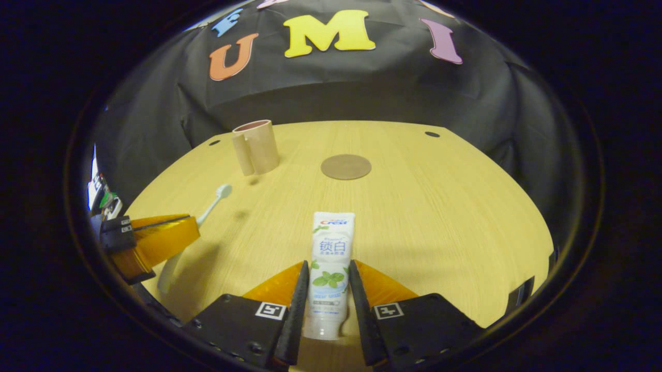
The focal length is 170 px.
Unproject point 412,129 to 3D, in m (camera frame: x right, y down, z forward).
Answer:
(0.285, -0.245, 0.503)

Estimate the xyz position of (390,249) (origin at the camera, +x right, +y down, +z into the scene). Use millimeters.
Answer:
(62, 73, 160)

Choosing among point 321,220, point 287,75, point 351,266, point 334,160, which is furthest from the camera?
point 287,75

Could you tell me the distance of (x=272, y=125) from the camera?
63.9cm

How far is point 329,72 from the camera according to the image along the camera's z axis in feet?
1.488

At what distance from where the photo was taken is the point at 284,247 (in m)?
0.173

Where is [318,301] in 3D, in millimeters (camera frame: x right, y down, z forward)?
(-12, 100, 101)

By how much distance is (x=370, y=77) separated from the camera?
44.5 centimetres

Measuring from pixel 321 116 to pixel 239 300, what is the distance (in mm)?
670

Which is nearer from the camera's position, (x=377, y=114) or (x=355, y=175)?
(x=355, y=175)

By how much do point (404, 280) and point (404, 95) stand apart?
0.636 meters

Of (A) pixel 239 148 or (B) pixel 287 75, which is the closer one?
(A) pixel 239 148

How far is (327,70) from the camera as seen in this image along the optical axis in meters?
0.449

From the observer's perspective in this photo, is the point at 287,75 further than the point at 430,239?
Yes

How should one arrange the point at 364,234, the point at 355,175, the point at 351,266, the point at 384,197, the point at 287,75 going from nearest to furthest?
the point at 351,266, the point at 364,234, the point at 384,197, the point at 355,175, the point at 287,75

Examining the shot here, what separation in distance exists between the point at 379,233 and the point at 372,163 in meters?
0.183

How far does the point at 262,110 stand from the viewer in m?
0.586

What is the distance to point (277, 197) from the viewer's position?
0.811ft

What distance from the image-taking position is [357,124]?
1.806 ft

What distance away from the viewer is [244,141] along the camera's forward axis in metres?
0.236

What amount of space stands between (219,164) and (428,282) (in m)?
0.509

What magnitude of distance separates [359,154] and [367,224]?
0.211 metres

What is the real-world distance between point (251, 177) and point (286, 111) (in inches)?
17.43
